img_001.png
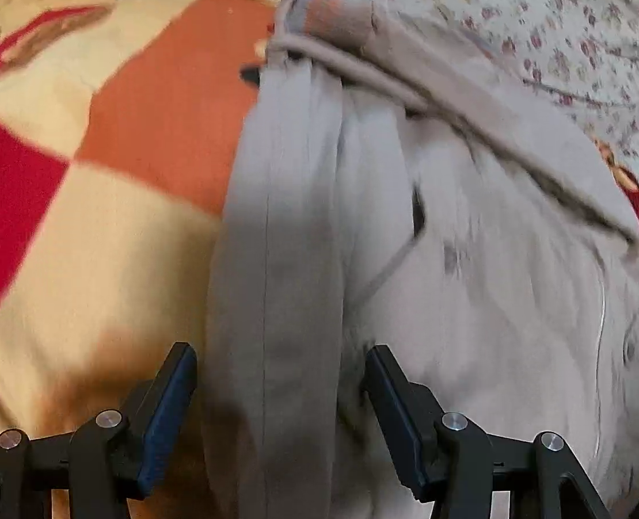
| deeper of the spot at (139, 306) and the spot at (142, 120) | The spot at (142, 120) |
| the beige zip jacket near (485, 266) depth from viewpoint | 17.6 centimeters |
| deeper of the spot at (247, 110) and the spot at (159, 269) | The spot at (247, 110) |
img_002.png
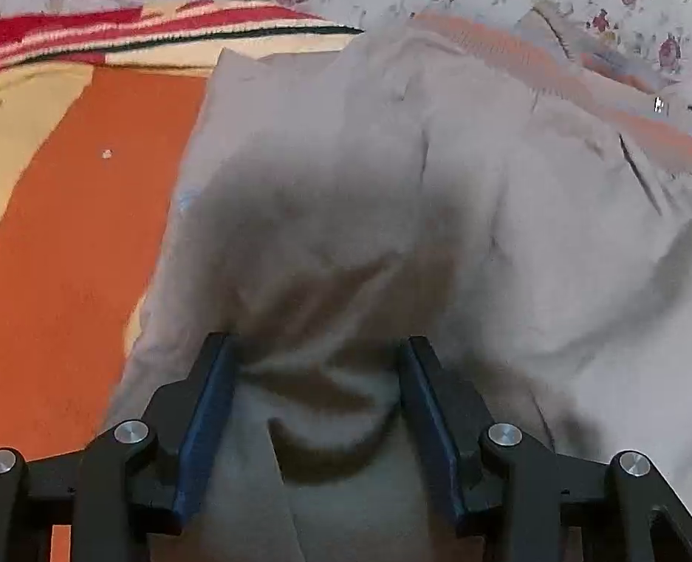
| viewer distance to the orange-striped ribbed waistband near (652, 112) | 23.9 centimeters |
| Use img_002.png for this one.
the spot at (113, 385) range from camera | 13.3 centimeters |
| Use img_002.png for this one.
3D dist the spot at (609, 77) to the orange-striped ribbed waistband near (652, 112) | 3.8 centimeters |
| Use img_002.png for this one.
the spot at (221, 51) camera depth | 21.6 centimeters |
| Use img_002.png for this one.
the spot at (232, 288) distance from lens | 12.2 centimeters |
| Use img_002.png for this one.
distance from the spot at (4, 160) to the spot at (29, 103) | 5.2 centimeters |
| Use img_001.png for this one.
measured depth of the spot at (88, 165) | 14.1 centimeters |
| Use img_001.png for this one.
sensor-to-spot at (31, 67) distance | 14.6 centimeters |
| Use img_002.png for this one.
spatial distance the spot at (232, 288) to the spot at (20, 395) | 8.7 centimeters |
